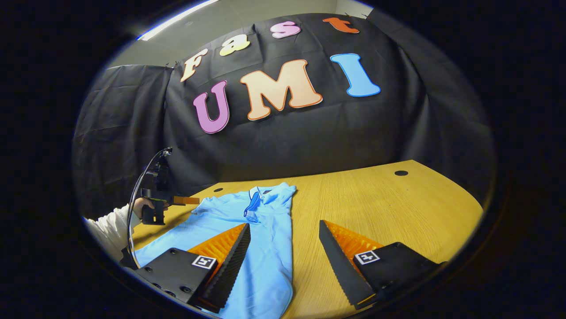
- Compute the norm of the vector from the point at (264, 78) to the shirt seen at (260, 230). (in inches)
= 28.5
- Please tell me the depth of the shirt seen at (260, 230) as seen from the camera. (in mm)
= 290
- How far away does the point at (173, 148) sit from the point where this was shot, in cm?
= 80.9
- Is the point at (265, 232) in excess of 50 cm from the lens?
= Nope
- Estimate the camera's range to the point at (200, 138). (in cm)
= 72.7
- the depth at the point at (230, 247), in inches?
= 3.4
